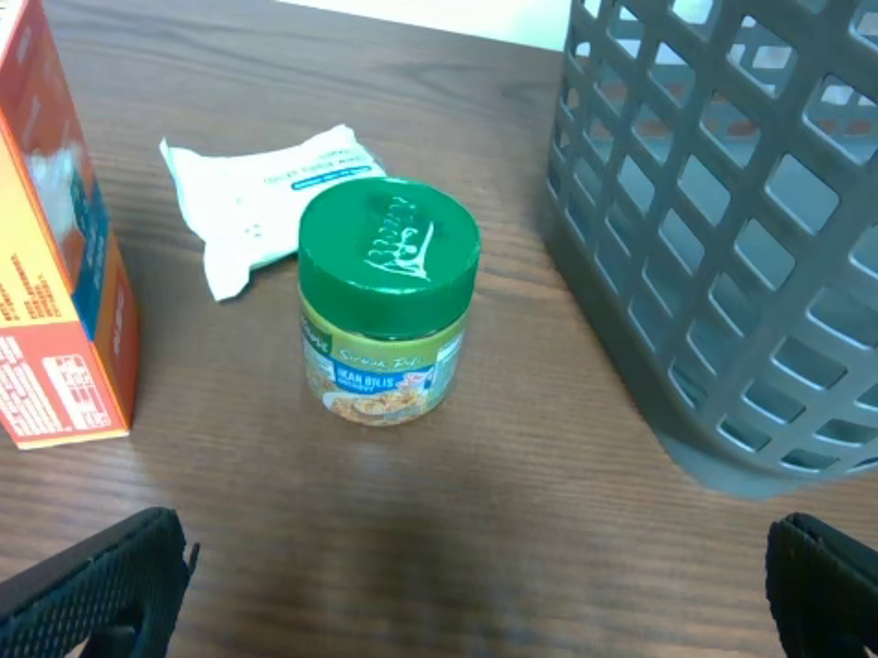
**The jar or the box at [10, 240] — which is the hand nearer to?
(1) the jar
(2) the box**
1

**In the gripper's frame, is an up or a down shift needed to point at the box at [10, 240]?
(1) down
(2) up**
2

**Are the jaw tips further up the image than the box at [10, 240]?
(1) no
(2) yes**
1

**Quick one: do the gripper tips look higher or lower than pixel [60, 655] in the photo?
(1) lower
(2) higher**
2

